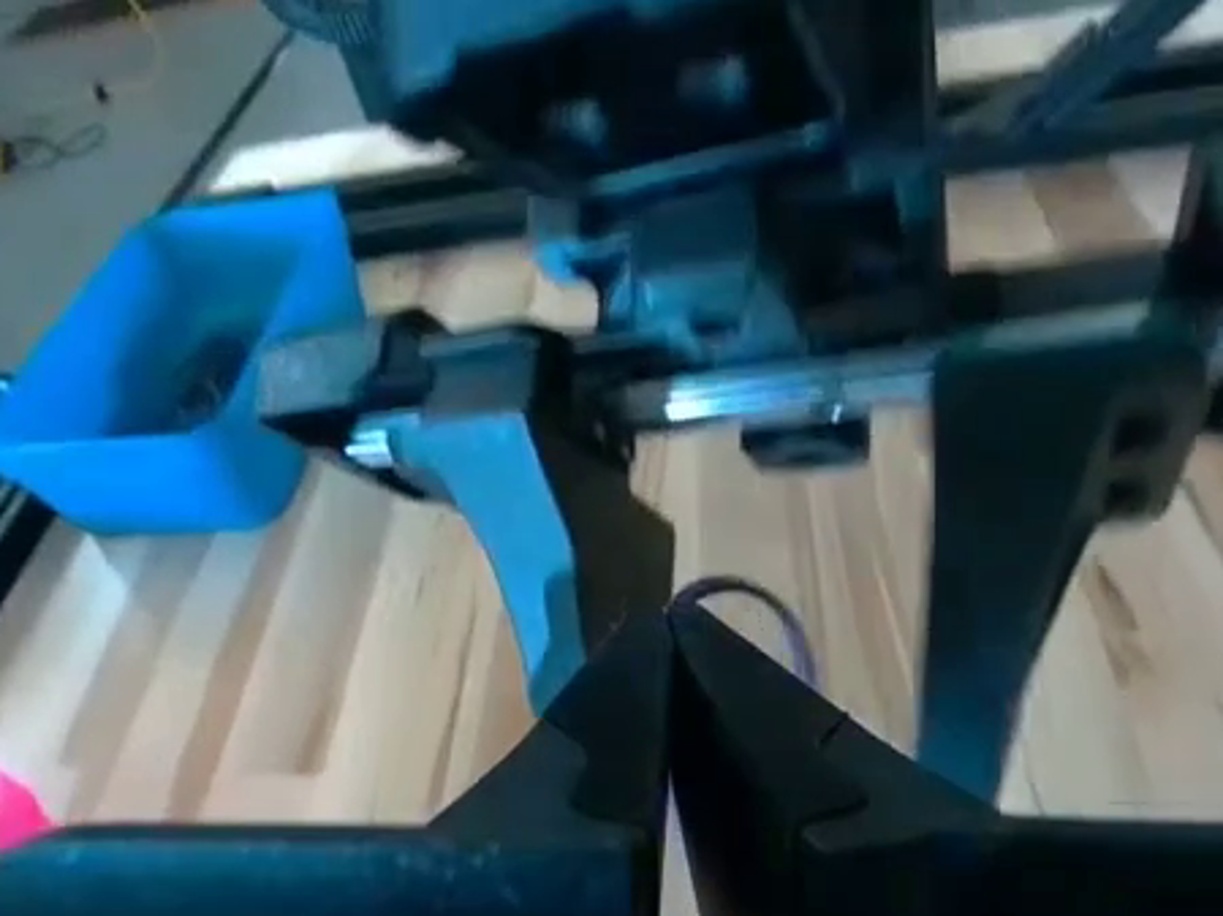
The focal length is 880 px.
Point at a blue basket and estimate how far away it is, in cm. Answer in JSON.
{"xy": [172, 308], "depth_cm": 50.4}
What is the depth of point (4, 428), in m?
0.390
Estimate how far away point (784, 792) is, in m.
0.063
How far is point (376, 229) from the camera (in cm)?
53.1
